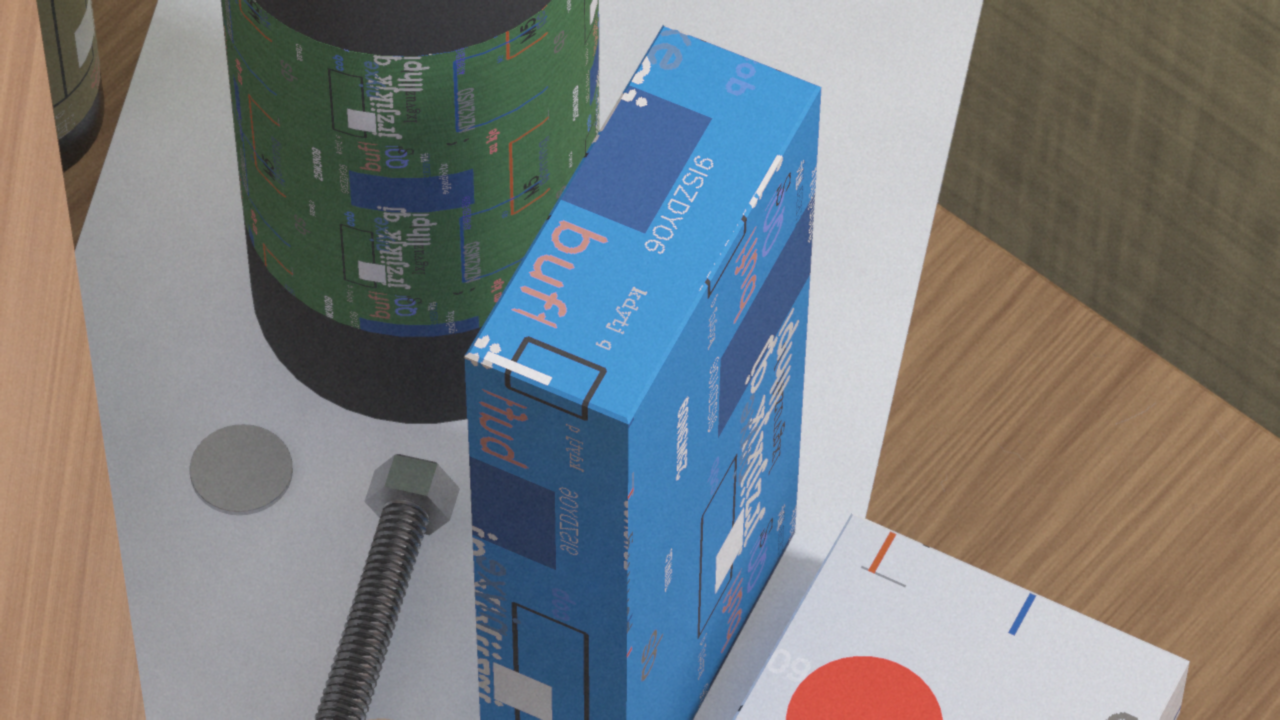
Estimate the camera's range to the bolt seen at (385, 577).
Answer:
1.26 metres
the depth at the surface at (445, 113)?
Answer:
1.19 metres
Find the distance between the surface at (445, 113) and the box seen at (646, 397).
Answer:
0.13 metres
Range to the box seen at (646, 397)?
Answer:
1.09 metres
